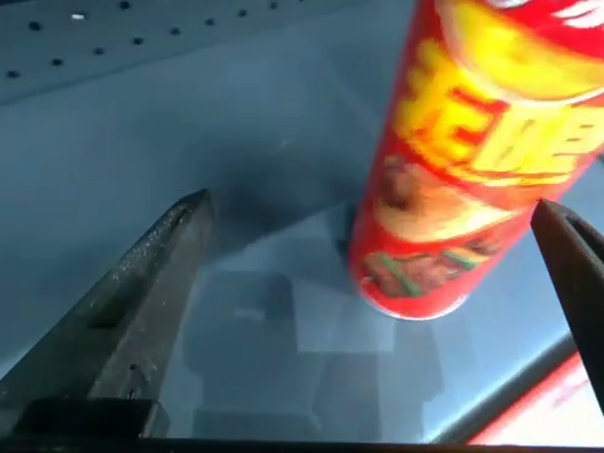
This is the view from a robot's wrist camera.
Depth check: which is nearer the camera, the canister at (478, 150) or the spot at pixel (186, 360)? The canister at (478, 150)
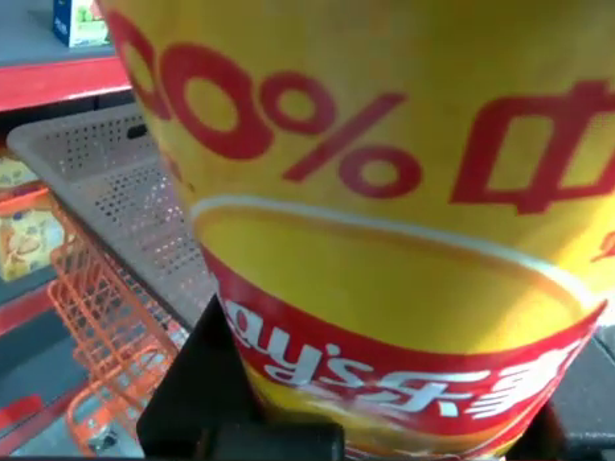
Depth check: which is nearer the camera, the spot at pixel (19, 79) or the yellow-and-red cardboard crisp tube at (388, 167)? The yellow-and-red cardboard crisp tube at (388, 167)
